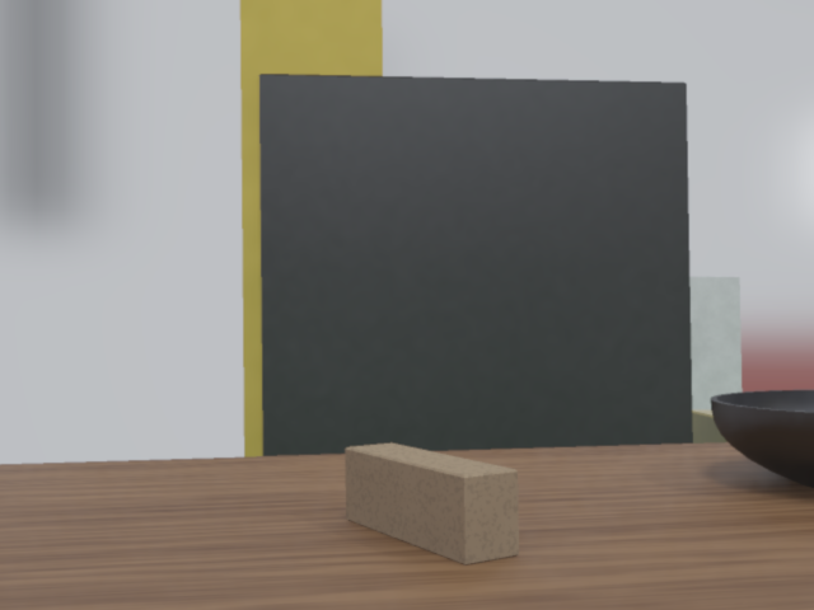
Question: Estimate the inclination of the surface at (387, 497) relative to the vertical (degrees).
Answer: 0 degrees.

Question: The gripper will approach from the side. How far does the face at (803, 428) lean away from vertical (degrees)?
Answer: 10 degrees.

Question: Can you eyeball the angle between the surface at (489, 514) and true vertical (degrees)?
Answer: 0 degrees.

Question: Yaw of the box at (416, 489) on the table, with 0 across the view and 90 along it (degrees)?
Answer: 58 degrees.

